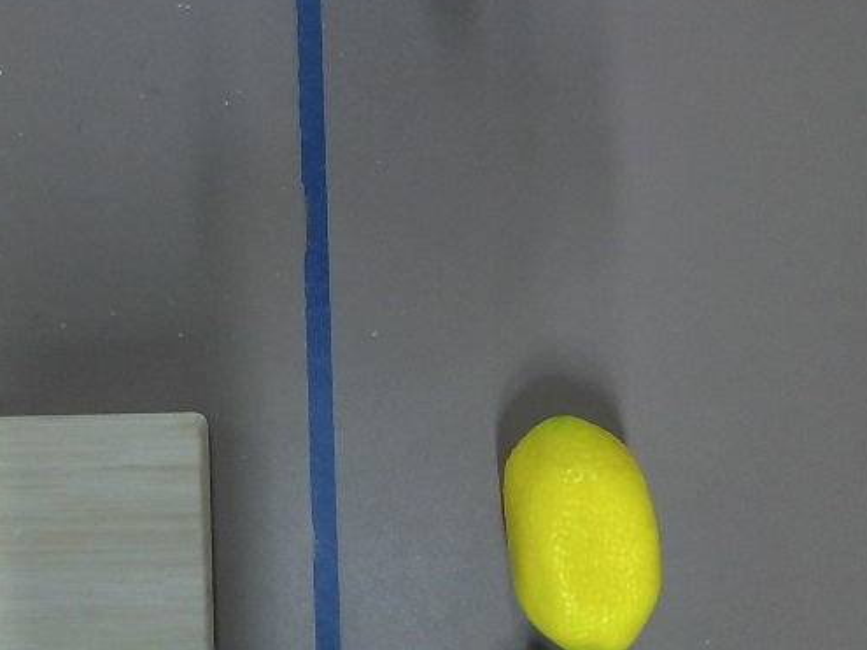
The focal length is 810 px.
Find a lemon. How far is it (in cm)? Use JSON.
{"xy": [582, 533], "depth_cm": 28.4}
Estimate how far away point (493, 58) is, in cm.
32.8
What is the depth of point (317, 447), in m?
0.33
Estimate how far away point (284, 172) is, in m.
0.33
